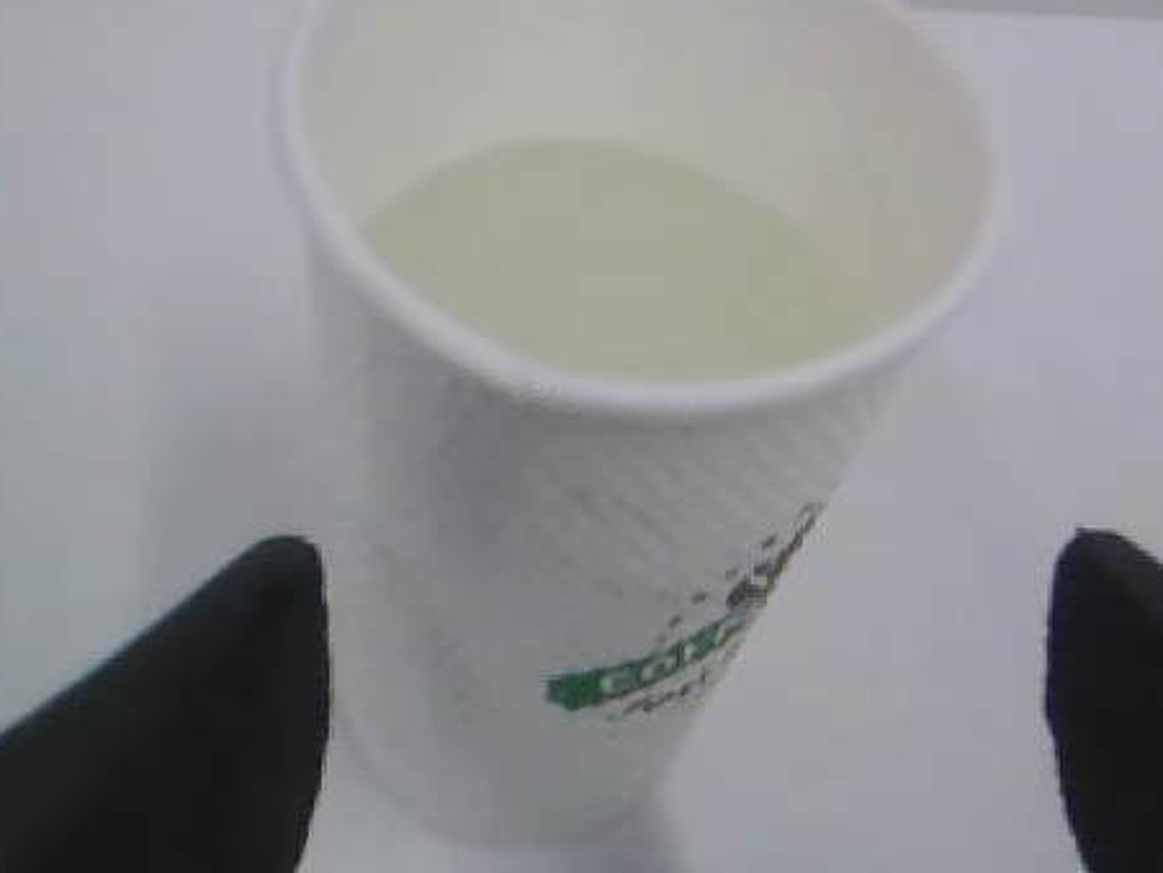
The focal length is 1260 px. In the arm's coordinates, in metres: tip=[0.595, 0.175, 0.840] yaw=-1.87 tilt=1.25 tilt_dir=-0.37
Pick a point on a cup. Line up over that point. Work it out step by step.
Cup: at (616, 418)
Going straight down, the gripper lands at: (687, 629)
Gap right in the image ≈ -0.013 m
Gap up in the image ≈ 0.000 m
Image right, in the arm's axes = (cos(yaw), sin(yaw)) = (cos(-1.87), sin(-1.87)) = (-0.295, -0.956)
Image up, in the arm's axes = (-sin(yaw), cos(yaw)) = (0.956, -0.295)
Move = gap right · image right + gap up · image up = -0.013 · (-0.295, -0.956) + 0.000 · (0.956, -0.295) = (0.004, 0.012) m
Goal = tip + move = (0.595, 0.175) + (0.004, 0.012) = (0.599, 0.187) m
Distance to move = √(0.004² + 0.012²) = 0.013 m
Lined up to begin with (within 0.02 m)? 0.013 < 0.02, so yes
